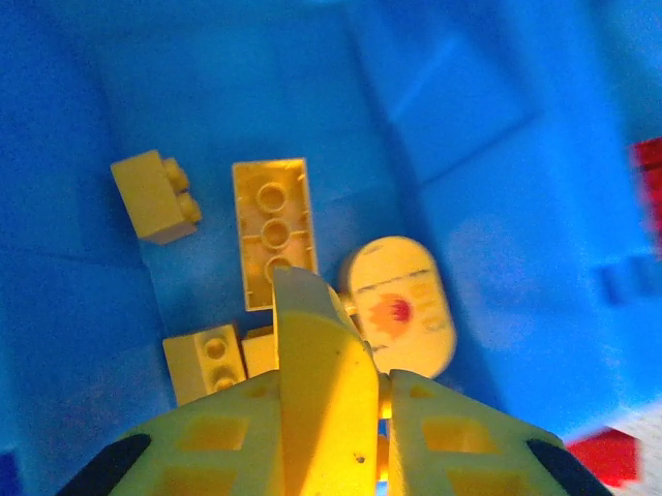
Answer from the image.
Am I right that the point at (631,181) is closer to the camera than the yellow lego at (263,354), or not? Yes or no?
Yes.
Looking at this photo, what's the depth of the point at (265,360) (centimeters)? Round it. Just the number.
16
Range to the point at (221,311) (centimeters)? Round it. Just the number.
19
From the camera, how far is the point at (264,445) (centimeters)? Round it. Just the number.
6
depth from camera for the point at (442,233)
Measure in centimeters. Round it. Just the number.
17
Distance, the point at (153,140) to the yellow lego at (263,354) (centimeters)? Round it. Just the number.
12
